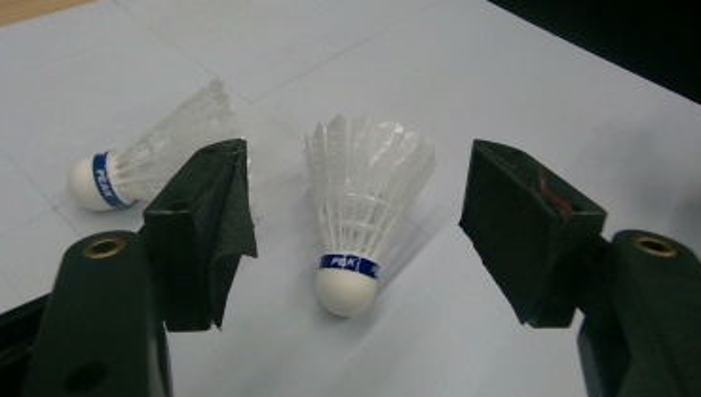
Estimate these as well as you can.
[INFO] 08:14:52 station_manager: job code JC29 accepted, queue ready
[request] Let me know the depth of the surface at [578, 120]. (in centimeters) Number only.
[reply] 30.4
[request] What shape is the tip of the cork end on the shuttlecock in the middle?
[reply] It is rounded, like a half-sphere.
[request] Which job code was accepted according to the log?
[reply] JC29
[request] The surface at [54, 179] nearer to the lens than the white sheet at [504, 56]? Reply YES or NO.
[reply] YES
[request] Which is the more distant of the surface at [631, 266] and the surface at [422, 356]?
[reply] surface at [422, 356]
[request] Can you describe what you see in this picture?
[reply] Two white badminton shuttlecocks lie on a pale surface, with the dark jaws of your gripper open on either side of the nearer one.
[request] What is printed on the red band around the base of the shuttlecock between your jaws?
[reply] The band is blue; it says PEAK.
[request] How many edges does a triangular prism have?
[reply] Nine edges
[request] How far away from the viewer does the surface at [164, 27] sit? (in centimeters) Number only.
[reply] 28.5
